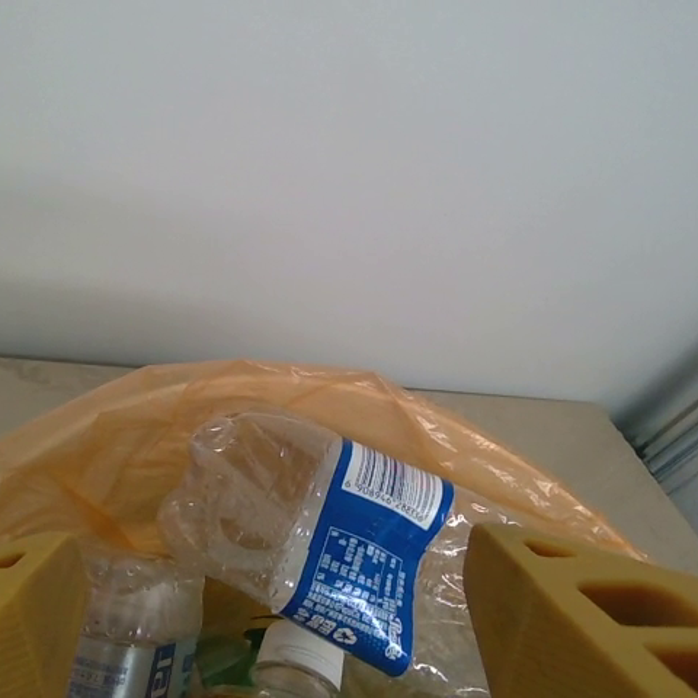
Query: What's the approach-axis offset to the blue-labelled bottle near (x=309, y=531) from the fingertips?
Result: About 62 mm.
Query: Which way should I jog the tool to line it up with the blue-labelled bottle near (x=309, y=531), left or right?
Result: Right.
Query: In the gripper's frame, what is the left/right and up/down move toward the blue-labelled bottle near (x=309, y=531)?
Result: 12 mm right / 56 mm down.
